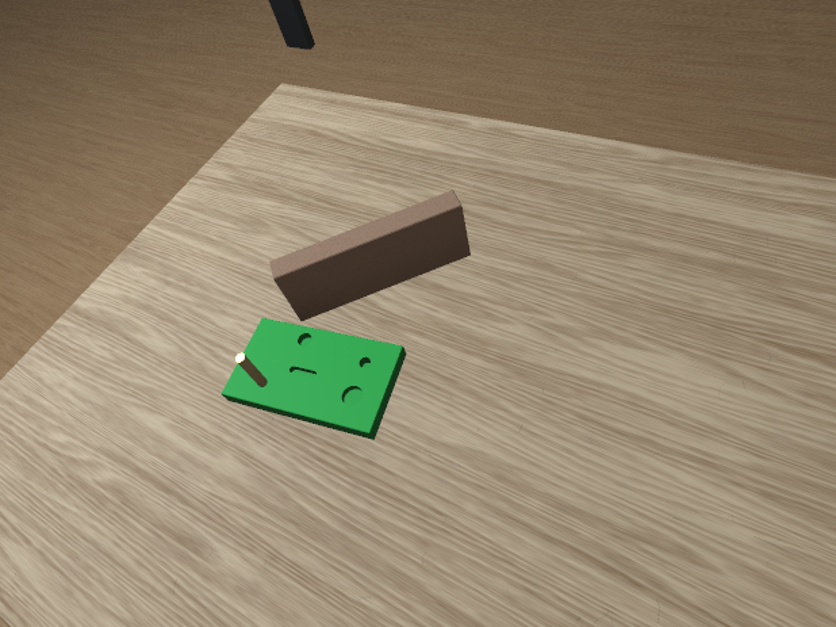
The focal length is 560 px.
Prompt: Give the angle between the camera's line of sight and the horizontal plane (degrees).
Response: 55

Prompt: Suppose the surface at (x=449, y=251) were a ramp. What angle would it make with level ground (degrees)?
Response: 90

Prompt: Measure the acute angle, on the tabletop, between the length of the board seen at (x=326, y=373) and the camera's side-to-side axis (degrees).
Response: 18

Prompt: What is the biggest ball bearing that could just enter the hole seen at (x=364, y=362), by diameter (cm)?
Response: 1

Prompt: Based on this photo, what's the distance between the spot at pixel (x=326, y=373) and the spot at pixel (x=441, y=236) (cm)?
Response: 15

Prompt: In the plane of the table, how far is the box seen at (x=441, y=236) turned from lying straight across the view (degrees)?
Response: 19

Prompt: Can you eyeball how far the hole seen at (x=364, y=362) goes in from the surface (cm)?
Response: 1

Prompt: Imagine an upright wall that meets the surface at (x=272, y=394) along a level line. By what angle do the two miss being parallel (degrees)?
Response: 90

